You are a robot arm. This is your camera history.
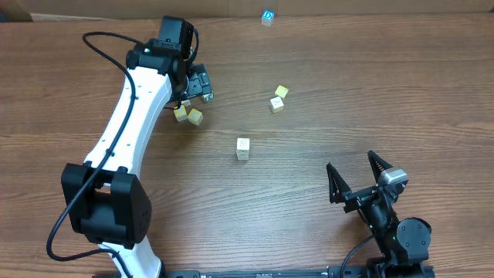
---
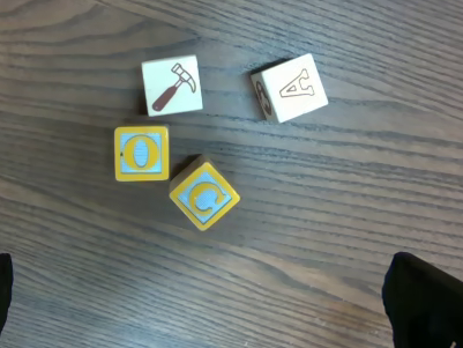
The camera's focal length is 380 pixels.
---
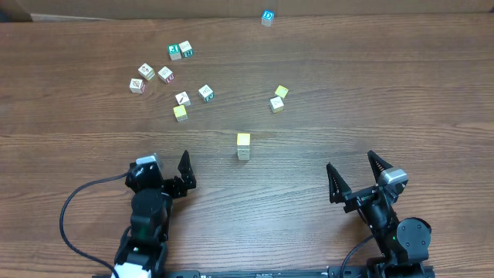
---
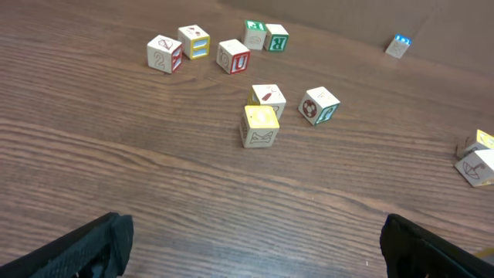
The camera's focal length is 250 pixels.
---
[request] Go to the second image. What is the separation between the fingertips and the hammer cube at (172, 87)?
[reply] ~0.125 m
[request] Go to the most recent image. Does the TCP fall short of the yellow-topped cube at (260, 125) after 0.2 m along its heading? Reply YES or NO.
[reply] NO
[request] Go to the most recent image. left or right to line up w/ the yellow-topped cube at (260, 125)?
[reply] Right
